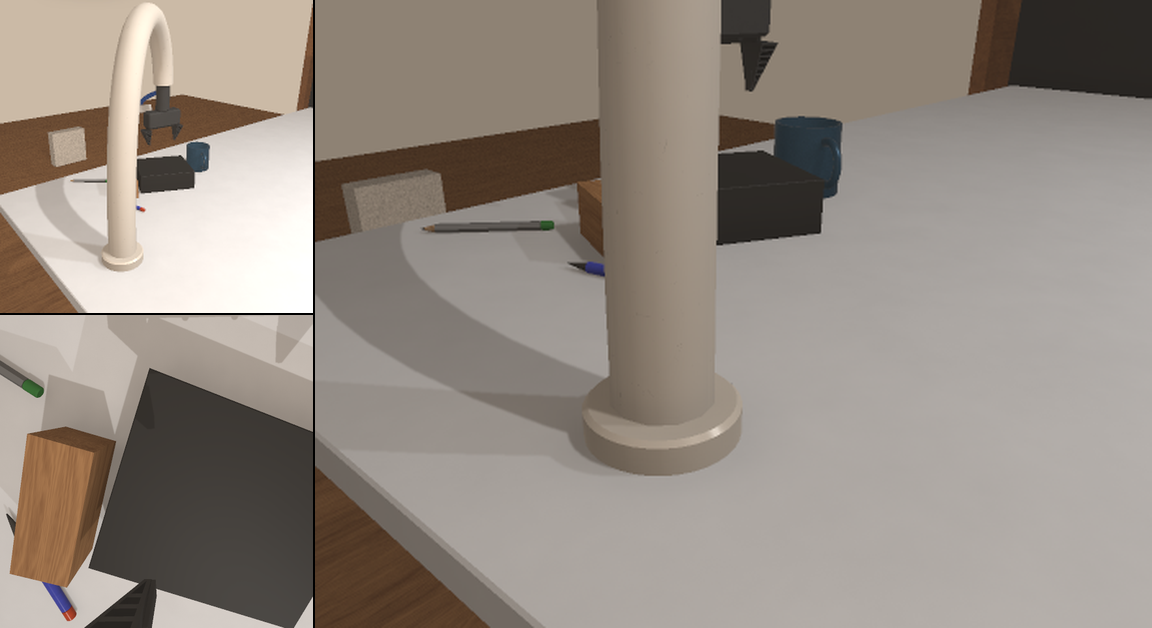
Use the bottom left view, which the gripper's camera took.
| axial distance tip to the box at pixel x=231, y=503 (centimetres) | 7.5 |
